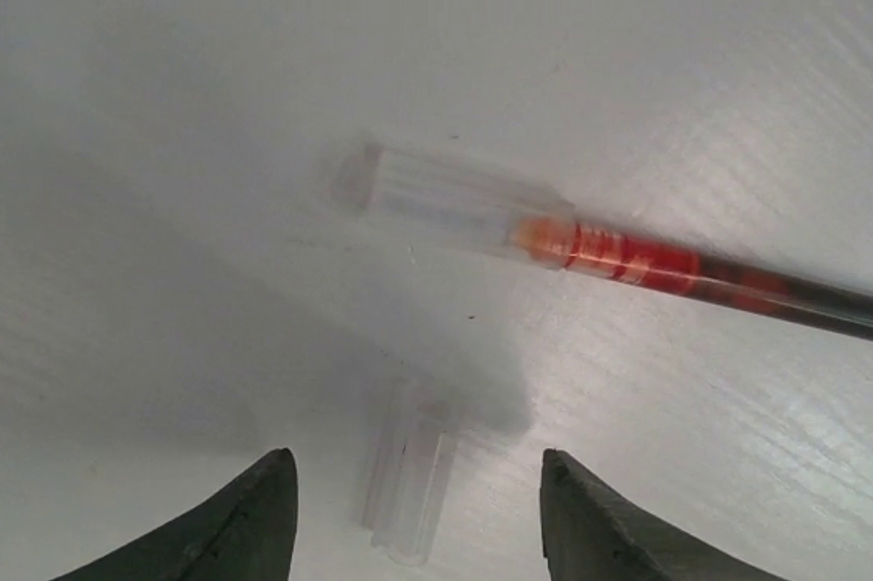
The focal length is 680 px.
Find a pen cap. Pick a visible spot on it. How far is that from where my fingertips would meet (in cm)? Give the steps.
Where the fingertips would meet: pixel (417, 462), depth ≈ 14.9 cm
Pen cap: pixel (457, 206), depth ≈ 13.5 cm
Forward = object depth - fingertip depth = 13.5 - 14.9 = -1.4 cm
Right of the fingertips ≈ 0.8 cm
Down from the fingertips ≈ -5.3 cm
Distance = sqrt(forward^2 + right^2 + down^2) = sqrt((-1.4)^2 + 0.8^2 + (-5.3)^2) = 5.5 cm
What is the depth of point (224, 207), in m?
0.131
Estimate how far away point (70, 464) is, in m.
0.152
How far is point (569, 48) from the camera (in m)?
0.125
